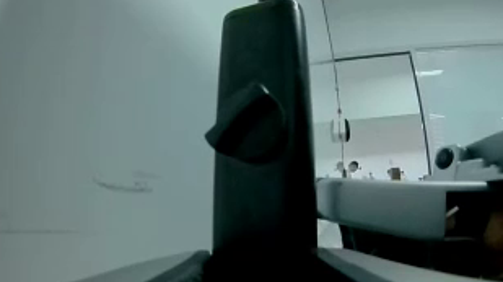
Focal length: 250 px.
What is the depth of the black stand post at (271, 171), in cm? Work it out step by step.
True size ≈ 4.1 cm
Endpoints: (215, 171), (313, 171)
Size in the image = 313 − 215 = 98 px
Depth = focal length × true size ÷ size in the image = 250 × 4.1 ÷ 98 = 10.5 cm
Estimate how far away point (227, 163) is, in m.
0.101
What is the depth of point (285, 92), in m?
0.101
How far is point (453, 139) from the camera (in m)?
2.016
